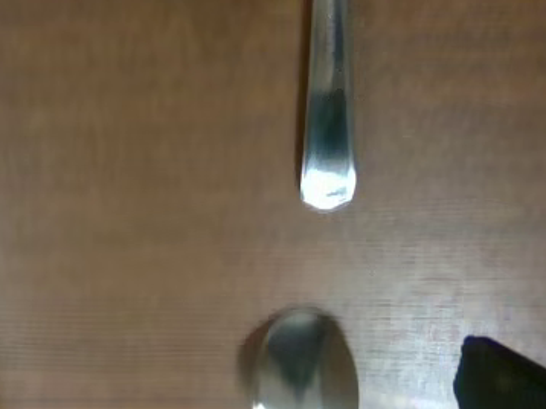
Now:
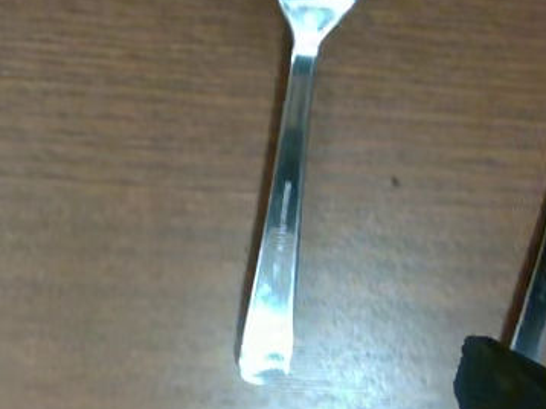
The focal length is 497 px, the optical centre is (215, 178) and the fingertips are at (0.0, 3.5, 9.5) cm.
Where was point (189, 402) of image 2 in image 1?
[255, 241]
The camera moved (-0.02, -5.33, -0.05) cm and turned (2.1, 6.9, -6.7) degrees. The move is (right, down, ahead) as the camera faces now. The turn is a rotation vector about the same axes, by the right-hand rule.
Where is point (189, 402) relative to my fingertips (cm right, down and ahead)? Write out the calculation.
In image 1: (255, 241)
Lens distortion: small
Without the rotation = (255, 241) rotated by (-2.1, -6.9, 6.7) degrees = (187, 260)
Parallax in y = 260 - 402 = -142 px
Pixels from centre = 260 - 178 = 82 px
Depth = (focal length * move down - pixels from centre * move ahead) / parallax = (497 * (-5.33) - 82 * (-0.05)) / (-142) = (-2649.01 - (-4.1)) / (-142) = -2644.91 / (-142) = 18.6 cm
Right of the camera = (x - centre x) * depth / focal length = (189 - 215) * 18.6 / 497 = -1.0 cm
Down from the camera = (y - centre y) * depth / focal length = (402 - 178) * 18.6 / 497 = 8.4 cm
Offset = (right, down, depth) - fingertips = (-1.0, 8.4, 18.6) - (0.0, 3.5, 9.5) = (-1.0, 4.9, 9.1) cm
If I closed now, would that point be between the fingertips? no
